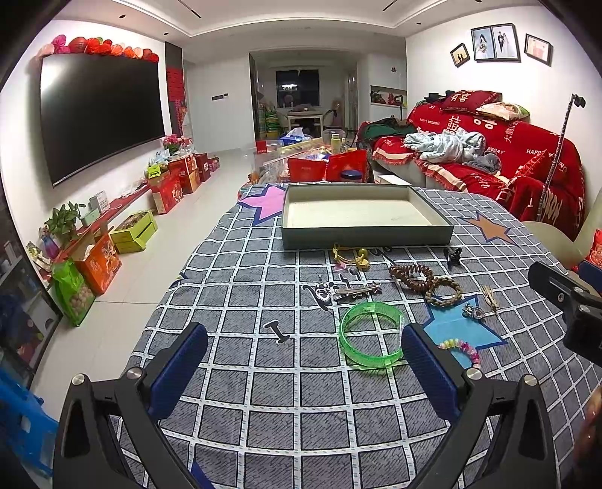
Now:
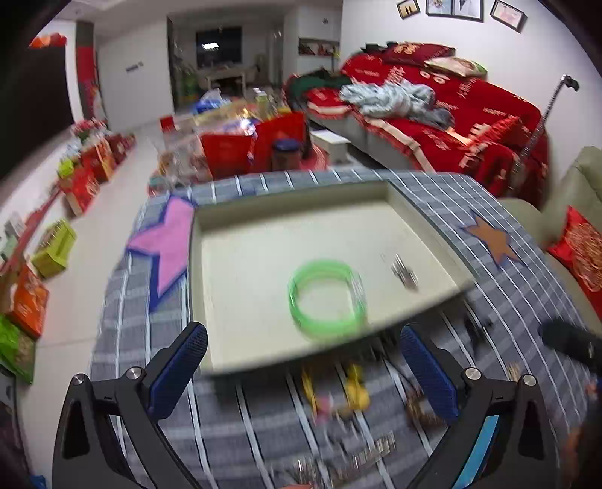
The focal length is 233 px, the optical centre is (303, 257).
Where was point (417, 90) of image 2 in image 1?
[470, 137]
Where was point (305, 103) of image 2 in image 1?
[372, 146]
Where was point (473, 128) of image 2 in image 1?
[517, 170]
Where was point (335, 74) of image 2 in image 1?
[402, 123]
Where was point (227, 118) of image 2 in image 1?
[307, 151]
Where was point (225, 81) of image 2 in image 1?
[304, 122]
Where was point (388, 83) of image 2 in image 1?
[446, 132]
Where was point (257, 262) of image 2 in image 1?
[321, 213]
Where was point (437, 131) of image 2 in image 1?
[484, 174]
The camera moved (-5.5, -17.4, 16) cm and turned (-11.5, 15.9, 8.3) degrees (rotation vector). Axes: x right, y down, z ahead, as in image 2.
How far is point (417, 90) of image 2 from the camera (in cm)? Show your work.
Match in image 1: (470, 137)
Lens distortion: too large to triangulate
Depth ~ 126.4 cm
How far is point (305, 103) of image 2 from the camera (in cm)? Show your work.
Match in image 1: (372, 146)
Lens distortion: too large to triangulate
Depth ~ 205.8 cm
